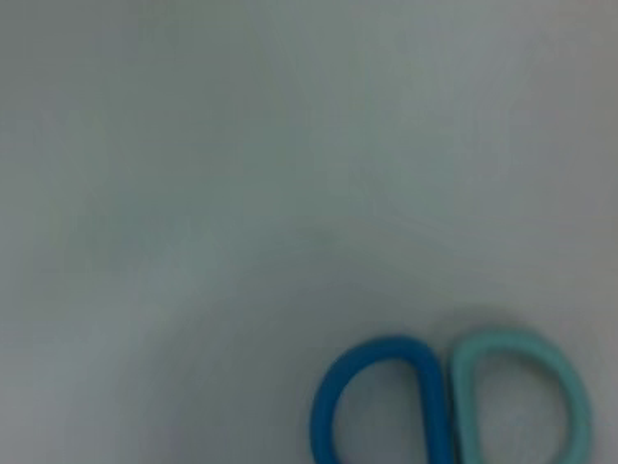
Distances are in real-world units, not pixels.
From point x=451, y=357, how far is point x=429, y=415? 0.5 in
What's the camera depth reading for point x=429, y=415? 7.5 in
Checking: how far is point x=415, y=456 from point x=135, y=237? 2.7 in
